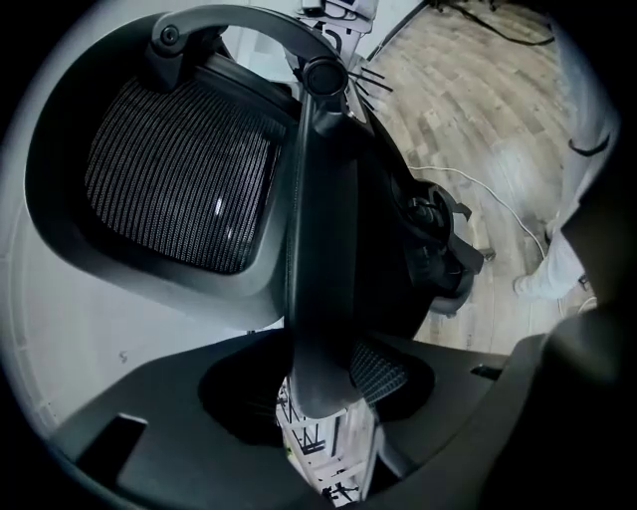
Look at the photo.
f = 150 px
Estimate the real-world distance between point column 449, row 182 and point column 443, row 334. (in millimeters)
952 mm.

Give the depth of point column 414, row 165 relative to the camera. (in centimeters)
95.8 cm.

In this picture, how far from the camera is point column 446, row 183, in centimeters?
75.5 cm.

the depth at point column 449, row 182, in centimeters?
73.6 cm.

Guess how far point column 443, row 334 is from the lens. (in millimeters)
686 mm.

